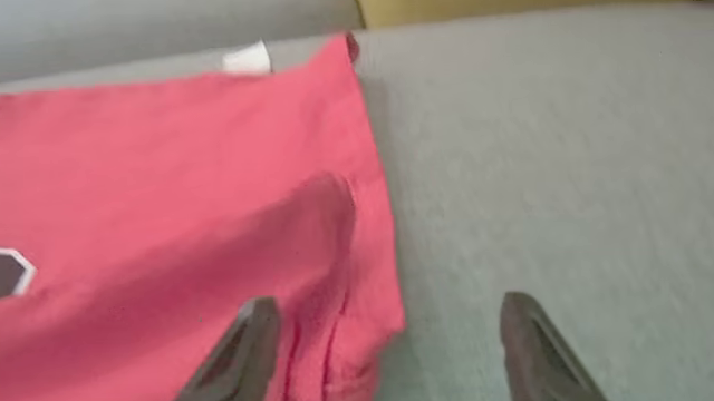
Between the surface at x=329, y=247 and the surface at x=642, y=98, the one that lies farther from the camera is the surface at x=642, y=98.
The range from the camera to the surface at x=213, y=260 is 0.162 m.
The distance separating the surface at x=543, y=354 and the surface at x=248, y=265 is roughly 0.098 m.
